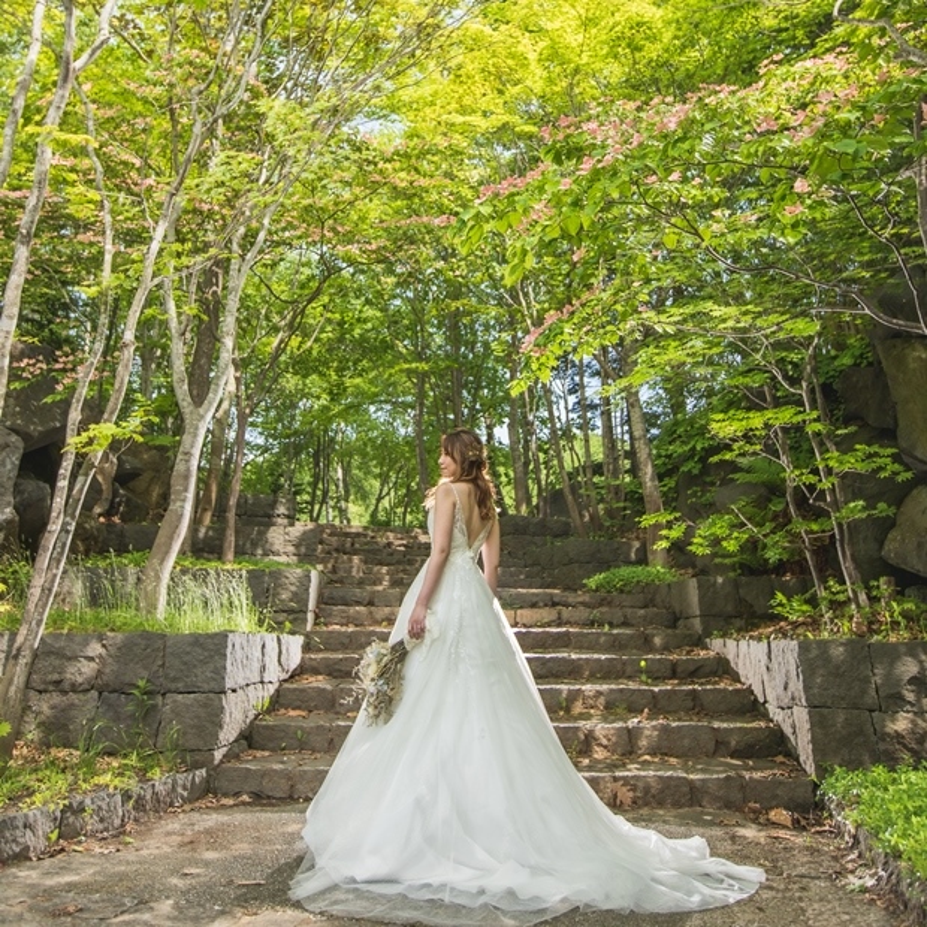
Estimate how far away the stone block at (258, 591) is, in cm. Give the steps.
Edges: (254, 569), (265, 608)
Real span ≈ 40.5 cm
Span in pixels = √((265 - 254)² + (608 - 569)²) = 41 px
Focal length ≈ 830 px
Depth = focal length · real span / span in pixels = 830 · 40.5 / 41 = 819.9 cm
